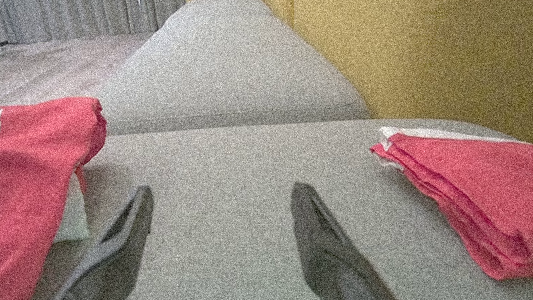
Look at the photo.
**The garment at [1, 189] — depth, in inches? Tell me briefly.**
Measured from the camera, the garment at [1, 189] is 7.7 inches away.

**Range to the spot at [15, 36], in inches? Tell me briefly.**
The spot at [15, 36] lies at roughly 131.2 inches from the camera.

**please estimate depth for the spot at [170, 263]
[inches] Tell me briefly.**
The camera is separated from the spot at [170, 263] by 8.7 inches.

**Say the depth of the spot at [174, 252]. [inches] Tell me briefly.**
The depth of the spot at [174, 252] is 9.1 inches.

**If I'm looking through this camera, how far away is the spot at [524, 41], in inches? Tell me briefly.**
From the lens, the spot at [524, 41] is about 21.2 inches away.

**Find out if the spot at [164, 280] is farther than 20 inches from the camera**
No

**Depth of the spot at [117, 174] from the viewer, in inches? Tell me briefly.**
The range from the camera to the spot at [117, 174] is 12.5 inches.

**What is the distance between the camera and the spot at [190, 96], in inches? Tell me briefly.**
The spot at [190, 96] is at a depth of 24.4 inches.

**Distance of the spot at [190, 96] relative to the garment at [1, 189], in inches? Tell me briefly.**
Going straight from the garment at [1, 189] to the spot at [190, 96] covers 17.4 inches.

